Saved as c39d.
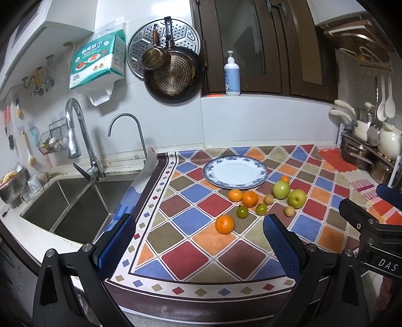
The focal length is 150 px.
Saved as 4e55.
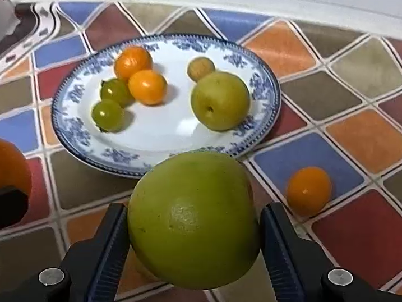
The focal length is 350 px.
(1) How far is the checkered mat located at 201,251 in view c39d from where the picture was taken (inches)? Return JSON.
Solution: {"answer_in": 10.7}
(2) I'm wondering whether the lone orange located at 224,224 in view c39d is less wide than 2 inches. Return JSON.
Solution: {"answer": true}
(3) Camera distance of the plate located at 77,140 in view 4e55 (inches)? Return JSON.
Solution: {"answer_in": 11.0}
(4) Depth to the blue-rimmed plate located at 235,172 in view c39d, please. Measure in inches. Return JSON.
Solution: {"answer_in": 20.5}
